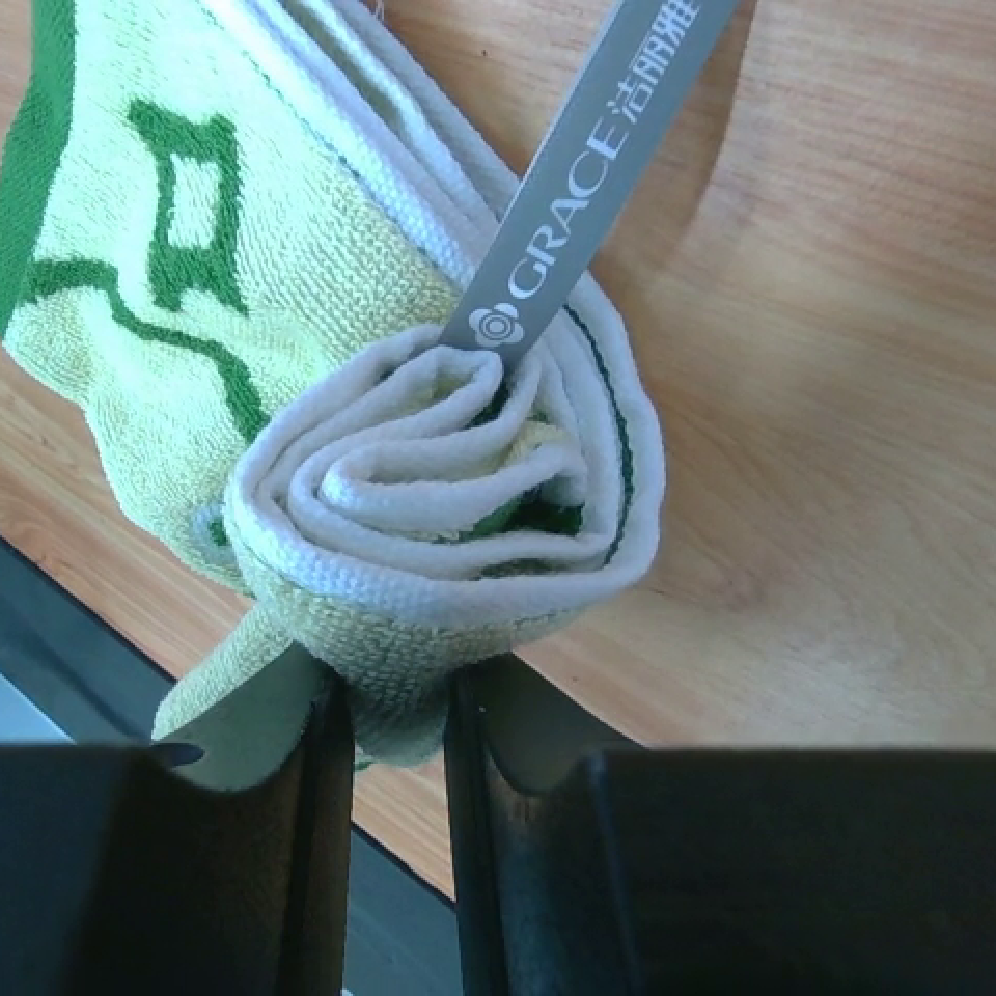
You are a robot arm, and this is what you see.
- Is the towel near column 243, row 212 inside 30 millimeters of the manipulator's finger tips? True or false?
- False.
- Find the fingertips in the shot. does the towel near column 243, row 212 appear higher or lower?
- Higher.
